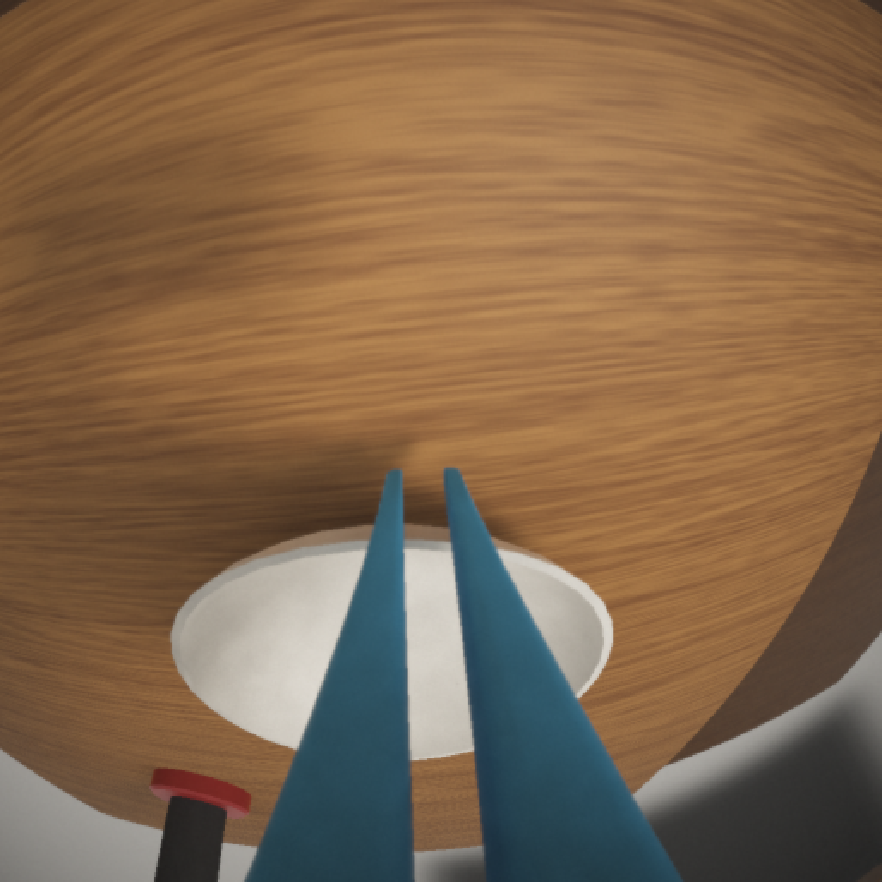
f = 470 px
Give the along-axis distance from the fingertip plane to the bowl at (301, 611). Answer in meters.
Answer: About 0.012 meters.
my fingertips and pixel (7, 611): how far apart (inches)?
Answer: About 9.6 inches.
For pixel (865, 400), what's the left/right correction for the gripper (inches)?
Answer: 7.5 inches right.
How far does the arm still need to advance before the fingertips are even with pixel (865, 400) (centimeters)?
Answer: About 2.4 centimeters.
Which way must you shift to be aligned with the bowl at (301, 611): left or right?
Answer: Left.
